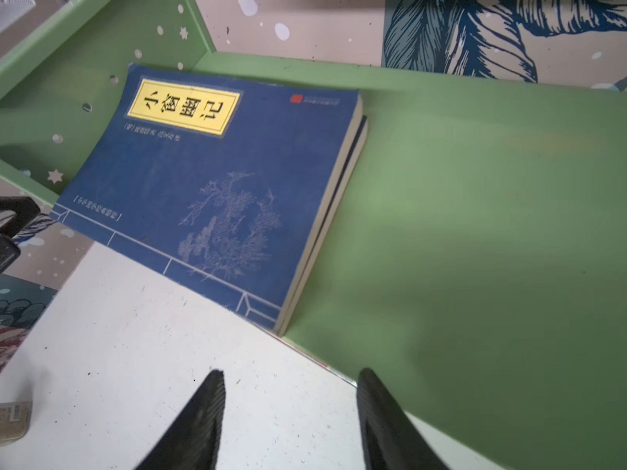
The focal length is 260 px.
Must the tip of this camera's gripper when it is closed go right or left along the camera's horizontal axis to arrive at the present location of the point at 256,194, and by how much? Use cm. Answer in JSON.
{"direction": "left", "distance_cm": 2.3}

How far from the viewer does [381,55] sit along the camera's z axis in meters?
0.378

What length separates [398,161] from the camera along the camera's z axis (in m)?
0.167

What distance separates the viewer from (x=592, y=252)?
0.131 metres

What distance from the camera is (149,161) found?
0.551 ft

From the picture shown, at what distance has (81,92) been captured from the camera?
176 mm

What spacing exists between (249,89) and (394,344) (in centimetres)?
16.2

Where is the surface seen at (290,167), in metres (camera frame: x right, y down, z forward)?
(-0.013, -0.034, 0.143)

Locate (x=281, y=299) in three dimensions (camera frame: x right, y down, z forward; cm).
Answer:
(-1.5, 2.8, 12.0)

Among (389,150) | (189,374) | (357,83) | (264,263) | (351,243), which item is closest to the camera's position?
(264,263)

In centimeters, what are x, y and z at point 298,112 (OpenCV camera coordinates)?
(-0.9, -6.7, 15.4)

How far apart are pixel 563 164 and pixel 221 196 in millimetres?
184

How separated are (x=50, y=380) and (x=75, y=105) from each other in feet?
1.628

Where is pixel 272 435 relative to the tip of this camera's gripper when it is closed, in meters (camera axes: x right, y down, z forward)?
(-0.046, 0.200, 0.256)

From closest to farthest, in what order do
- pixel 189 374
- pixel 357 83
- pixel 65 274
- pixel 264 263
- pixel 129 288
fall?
pixel 264 263
pixel 357 83
pixel 189 374
pixel 129 288
pixel 65 274

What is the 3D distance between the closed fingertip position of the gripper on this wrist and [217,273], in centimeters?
6.2

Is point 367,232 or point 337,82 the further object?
point 337,82

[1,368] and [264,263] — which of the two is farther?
[1,368]

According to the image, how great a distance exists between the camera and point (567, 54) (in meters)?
0.310

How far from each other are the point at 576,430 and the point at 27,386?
70.0 cm

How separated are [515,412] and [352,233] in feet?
0.312

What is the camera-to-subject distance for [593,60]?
12.11 inches

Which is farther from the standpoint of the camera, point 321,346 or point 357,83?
point 357,83

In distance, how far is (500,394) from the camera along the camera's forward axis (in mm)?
113

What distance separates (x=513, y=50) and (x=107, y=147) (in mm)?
430

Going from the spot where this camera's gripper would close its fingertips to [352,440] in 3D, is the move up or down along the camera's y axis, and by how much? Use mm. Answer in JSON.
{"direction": "down", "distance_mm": 192}

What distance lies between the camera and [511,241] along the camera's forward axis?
0.451 feet
